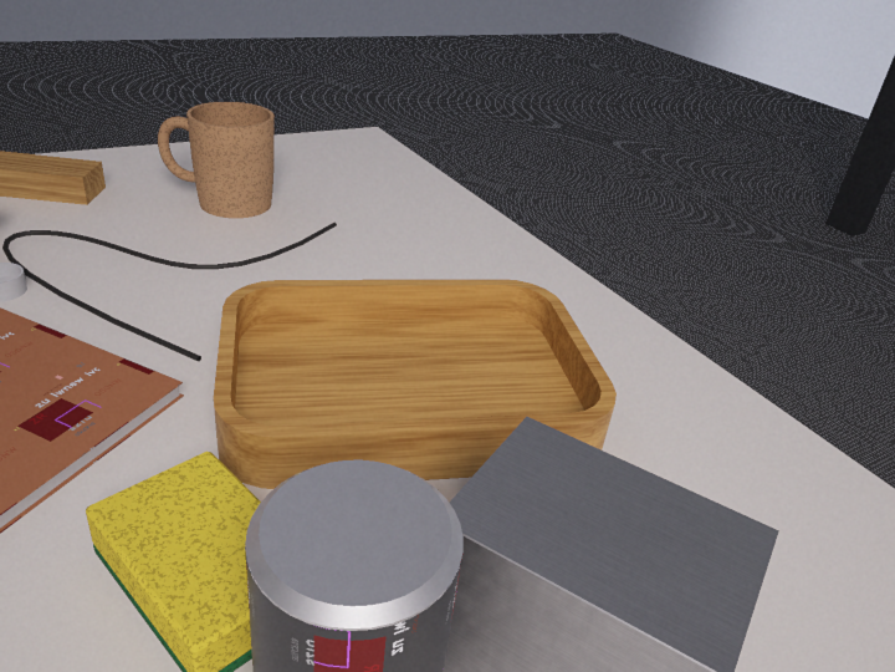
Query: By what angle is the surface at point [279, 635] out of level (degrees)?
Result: roughly 90°
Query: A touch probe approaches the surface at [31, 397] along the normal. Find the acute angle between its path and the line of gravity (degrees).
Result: roughly 0°
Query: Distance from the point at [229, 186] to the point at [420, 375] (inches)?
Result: roughly 11.4 inches
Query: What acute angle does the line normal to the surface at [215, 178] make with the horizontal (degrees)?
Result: roughly 3°
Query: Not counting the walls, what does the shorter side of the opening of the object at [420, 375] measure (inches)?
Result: roughly 5.8 inches
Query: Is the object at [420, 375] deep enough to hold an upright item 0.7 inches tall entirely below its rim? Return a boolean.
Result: true
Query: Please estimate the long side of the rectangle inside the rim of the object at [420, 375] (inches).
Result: roughly 8.5 inches
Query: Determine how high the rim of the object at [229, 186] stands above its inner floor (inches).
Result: roughly 3.2 inches
